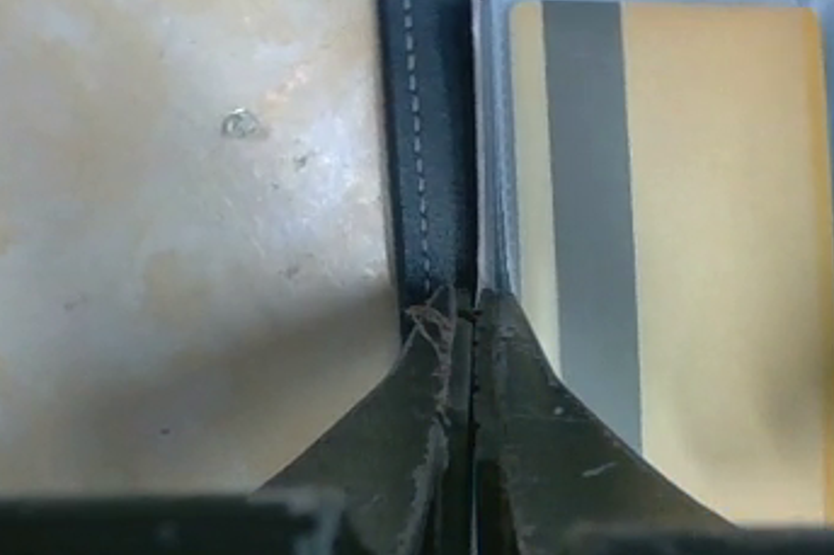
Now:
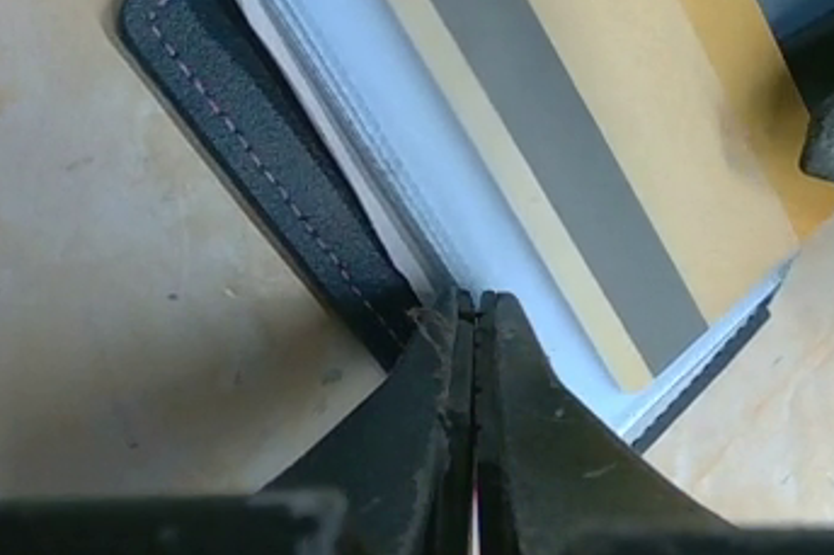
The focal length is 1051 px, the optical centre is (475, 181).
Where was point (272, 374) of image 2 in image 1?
hidden
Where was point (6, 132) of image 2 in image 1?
[7, 272]
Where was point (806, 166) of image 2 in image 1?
moved
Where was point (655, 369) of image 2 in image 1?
hidden
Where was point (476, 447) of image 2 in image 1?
on the gripper
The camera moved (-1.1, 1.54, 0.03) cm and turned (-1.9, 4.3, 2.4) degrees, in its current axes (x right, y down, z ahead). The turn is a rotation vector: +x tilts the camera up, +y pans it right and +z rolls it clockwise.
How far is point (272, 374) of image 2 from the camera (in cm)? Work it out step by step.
Same point in image 1: hidden, so can't triangulate
Depth by eye: about 14.1 cm
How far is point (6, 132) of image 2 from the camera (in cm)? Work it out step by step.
Same point in image 1: (7, 272)
Lens distortion: small
Without the rotation = (7, 272) rotated by (1.9, -4.3, -2.4) degrees = (-86, 262)
Shift in y = 262 - 132 = 130 px
Pixels from centre = 262 - 181 = 81 px
Depth = (focal length * move down - pixels from centre * move ahead) / shift = (1051 * 1.54 - 81 * 0.03) / 130 = (1618.54 - 2.43) / 130 = 1616.11 / 130 = 12.4 cm
